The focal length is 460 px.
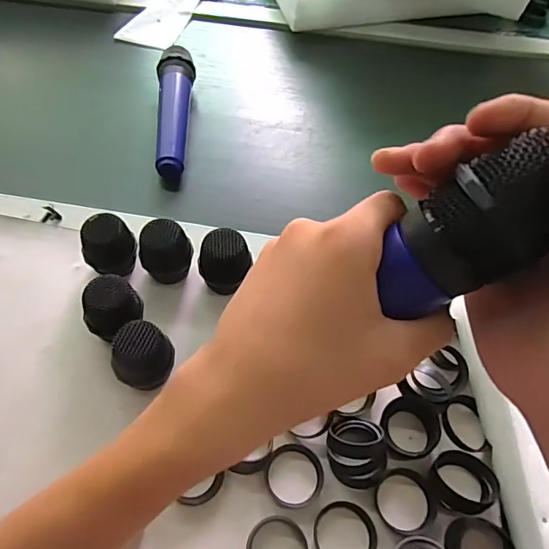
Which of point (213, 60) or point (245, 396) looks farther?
point (213, 60)

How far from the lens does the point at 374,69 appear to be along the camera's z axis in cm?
80.2

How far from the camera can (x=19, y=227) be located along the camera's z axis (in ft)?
1.518

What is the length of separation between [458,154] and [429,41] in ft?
2.166

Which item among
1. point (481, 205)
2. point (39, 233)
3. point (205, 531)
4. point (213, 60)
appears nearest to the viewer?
point (481, 205)

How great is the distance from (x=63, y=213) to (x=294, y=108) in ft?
1.043

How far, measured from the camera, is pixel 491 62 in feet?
2.457

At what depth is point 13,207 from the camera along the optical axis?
468mm

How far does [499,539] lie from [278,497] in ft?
0.521

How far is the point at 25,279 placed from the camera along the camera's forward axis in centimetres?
42.5

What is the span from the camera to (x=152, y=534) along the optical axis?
327 mm

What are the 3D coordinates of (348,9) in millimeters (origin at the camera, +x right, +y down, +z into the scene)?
(107, -389, 687)

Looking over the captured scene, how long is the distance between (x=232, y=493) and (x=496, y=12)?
70.1cm

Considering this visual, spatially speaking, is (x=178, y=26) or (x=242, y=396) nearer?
(x=242, y=396)

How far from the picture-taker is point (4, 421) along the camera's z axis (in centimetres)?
36.2

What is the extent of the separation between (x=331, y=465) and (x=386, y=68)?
2.228ft

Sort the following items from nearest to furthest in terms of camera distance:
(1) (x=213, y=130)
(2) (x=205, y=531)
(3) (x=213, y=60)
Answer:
(2) (x=205, y=531), (1) (x=213, y=130), (3) (x=213, y=60)

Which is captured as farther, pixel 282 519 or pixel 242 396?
pixel 282 519

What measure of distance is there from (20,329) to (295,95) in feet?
1.443

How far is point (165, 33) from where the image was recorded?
69.5 centimetres

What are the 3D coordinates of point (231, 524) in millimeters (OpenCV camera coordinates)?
(-32, 181, 335)

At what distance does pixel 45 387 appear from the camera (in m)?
0.379

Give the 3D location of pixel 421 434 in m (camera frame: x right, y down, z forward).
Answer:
(0.118, 0.129, 0.383)
